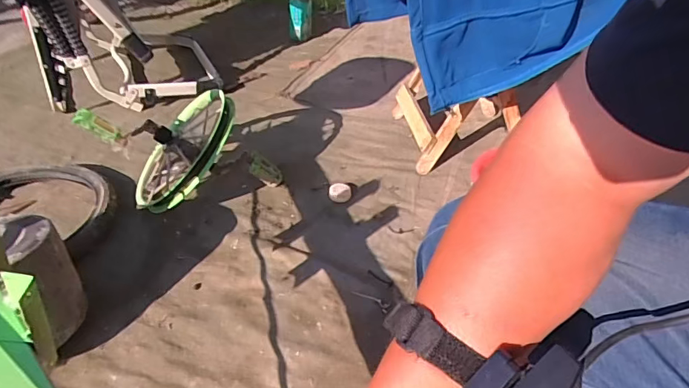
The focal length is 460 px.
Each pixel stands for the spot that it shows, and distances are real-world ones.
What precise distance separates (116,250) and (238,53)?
3.144 feet

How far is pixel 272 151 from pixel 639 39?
3.341 feet

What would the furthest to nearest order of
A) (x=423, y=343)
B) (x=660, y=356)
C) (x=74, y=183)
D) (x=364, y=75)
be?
1. (x=364, y=75)
2. (x=74, y=183)
3. (x=660, y=356)
4. (x=423, y=343)

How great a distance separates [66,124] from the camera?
50.42 inches

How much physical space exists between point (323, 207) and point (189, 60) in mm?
967

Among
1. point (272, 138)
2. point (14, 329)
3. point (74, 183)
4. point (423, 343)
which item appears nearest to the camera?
point (423, 343)

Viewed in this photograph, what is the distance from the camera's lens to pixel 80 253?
0.854 meters

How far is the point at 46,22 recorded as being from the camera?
1.112 m

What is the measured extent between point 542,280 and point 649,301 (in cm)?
10.2

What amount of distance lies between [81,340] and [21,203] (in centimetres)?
45.0

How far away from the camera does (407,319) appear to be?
0.910 ft

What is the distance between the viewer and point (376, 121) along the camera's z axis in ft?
4.462

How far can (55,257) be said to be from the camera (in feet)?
2.285

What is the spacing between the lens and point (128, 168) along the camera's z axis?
113.9 cm

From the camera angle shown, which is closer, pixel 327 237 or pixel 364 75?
pixel 327 237

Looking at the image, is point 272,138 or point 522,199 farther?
point 272,138

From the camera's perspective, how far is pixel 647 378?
1.066 ft

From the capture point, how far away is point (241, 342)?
0.778 metres

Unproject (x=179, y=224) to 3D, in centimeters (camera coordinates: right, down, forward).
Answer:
(-35.8, 6.6, 99.2)

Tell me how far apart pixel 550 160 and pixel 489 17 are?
622 millimetres

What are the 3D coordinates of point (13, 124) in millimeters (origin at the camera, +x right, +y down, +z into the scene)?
(-931, -194, 1278)

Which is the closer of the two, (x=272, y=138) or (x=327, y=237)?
(x=327, y=237)

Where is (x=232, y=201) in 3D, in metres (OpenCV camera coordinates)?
(-0.251, 0.018, 1.029)
